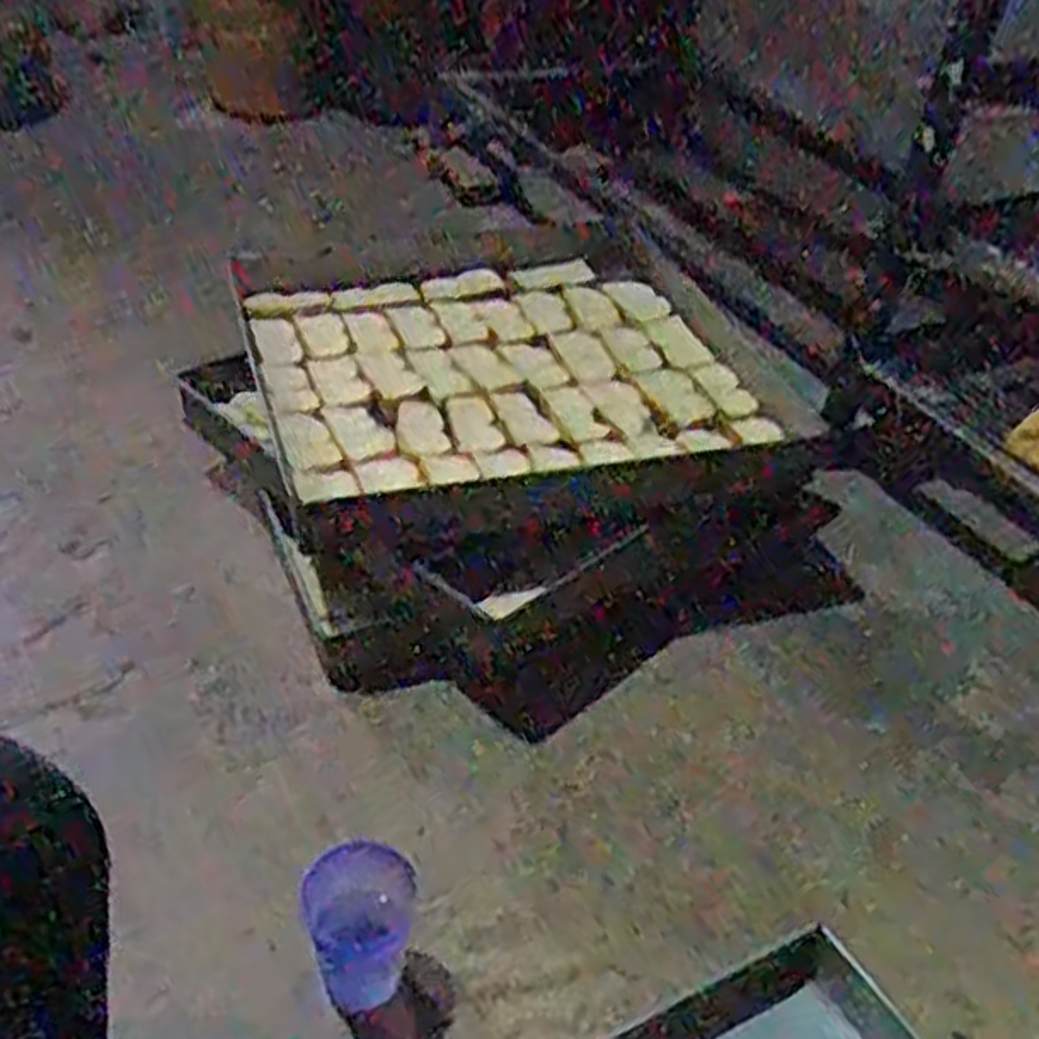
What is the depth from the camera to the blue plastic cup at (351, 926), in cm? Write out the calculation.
Edges: (368, 840), (343, 1014)
Real span parallel to the image plane ≈ 12.3 cm
Span in the image = √((368 - 343)² + (1014 - 840)²) = 176 px
Focal length ≈ 1100 px
Distance = focal length · real span / span in the image = 1100 · 12.3 / 176 = 76.9 cm
